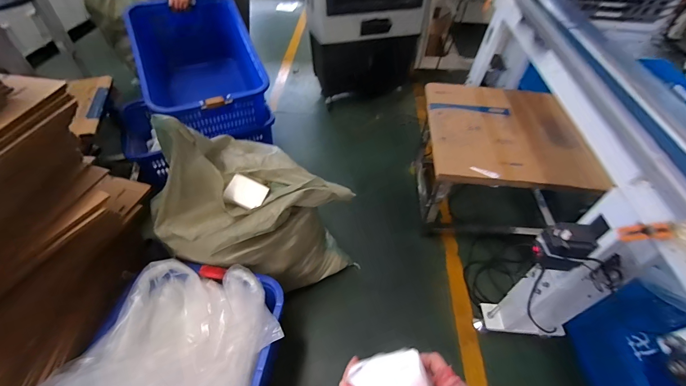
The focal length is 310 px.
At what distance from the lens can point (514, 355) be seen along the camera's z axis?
123.9 cm

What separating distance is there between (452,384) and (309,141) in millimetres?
2402

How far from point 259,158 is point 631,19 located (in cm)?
227.0

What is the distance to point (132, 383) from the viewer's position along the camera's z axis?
71.5 cm

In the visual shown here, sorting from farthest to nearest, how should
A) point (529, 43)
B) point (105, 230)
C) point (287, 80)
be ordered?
point (287, 80) > point (529, 43) > point (105, 230)

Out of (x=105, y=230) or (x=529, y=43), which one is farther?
(x=529, y=43)

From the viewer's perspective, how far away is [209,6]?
159.9 cm

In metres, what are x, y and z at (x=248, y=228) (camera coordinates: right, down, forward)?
(-0.282, 0.107, 0.926)

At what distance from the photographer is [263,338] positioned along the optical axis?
89.9 centimetres

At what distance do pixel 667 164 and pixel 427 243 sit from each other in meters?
1.005

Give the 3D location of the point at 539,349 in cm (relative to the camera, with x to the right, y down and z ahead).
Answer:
(78.6, 62.9, 124.3)

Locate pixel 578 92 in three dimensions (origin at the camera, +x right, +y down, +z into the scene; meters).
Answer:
(0.683, -0.291, 0.898)

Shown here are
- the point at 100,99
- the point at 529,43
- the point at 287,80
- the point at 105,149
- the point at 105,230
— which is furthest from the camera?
the point at 287,80

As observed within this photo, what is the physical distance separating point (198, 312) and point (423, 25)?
7.143 ft

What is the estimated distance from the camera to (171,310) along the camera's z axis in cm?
99.1

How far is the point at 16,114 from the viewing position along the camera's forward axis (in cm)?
66.3

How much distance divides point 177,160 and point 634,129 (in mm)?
1127

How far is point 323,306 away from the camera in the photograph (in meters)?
1.367

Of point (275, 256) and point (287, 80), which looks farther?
point (287, 80)

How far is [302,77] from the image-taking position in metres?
2.508

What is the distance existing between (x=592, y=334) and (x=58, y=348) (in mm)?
1765

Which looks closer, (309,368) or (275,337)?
(275,337)

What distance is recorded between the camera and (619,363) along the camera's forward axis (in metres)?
1.088
